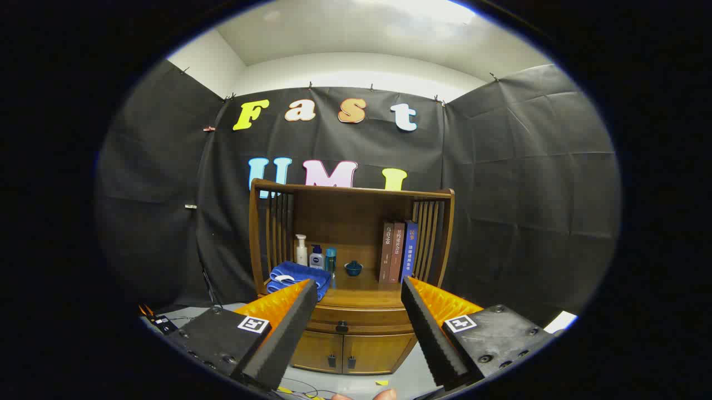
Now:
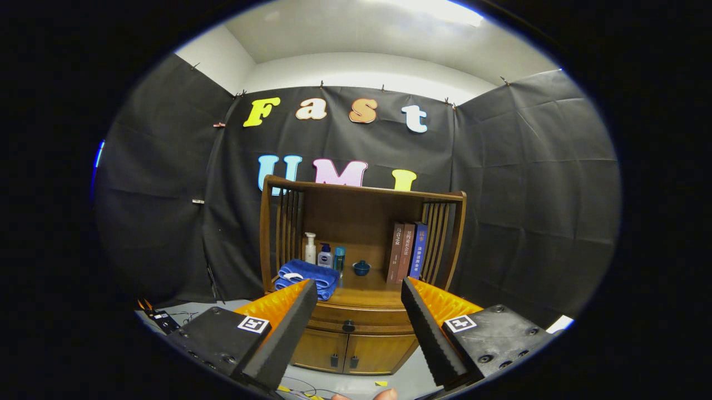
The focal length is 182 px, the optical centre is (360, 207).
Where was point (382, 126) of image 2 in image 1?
[371, 126]
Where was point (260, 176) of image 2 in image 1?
[250, 180]
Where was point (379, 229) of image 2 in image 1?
[369, 229]
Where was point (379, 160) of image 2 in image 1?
[368, 159]
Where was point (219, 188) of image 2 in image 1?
[211, 192]
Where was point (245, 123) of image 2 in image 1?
[234, 126]
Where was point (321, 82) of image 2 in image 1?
[310, 83]
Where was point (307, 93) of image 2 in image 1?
[296, 94]
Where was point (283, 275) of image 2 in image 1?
[275, 278]
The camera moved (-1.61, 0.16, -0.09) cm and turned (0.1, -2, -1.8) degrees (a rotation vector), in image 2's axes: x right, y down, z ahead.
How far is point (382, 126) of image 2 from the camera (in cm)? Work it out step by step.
In image 1: (371, 126)
Lens distortion: too large to triangulate
Depth ≈ 114.2 cm
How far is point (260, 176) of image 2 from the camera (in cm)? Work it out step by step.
In image 1: (250, 180)
Lens distortion: too large to triangulate
Depth ≈ 110.1 cm
